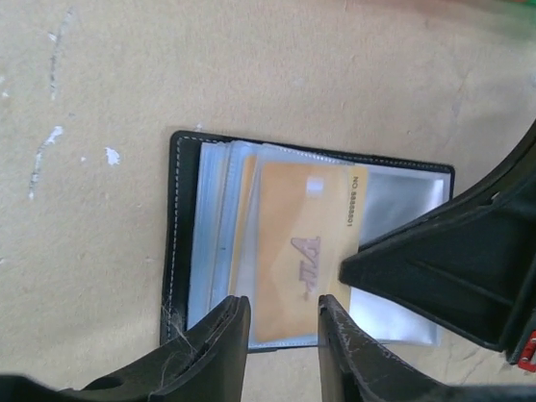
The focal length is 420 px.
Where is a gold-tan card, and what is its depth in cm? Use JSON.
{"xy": [313, 194], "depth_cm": 20.5}
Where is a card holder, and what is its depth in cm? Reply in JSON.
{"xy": [188, 139], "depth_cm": 17.8}
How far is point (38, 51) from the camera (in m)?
0.15
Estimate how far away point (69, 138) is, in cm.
16.3
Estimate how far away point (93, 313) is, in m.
0.17
